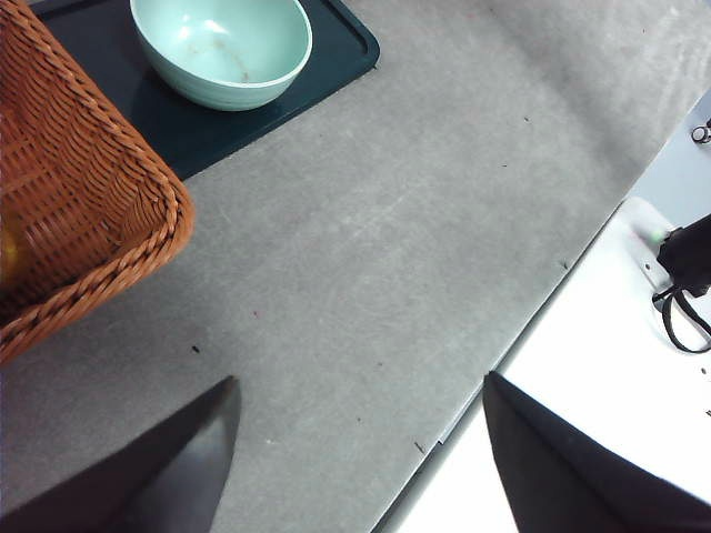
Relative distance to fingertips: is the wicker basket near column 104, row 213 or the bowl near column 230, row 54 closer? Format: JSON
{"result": "wicker basket"}
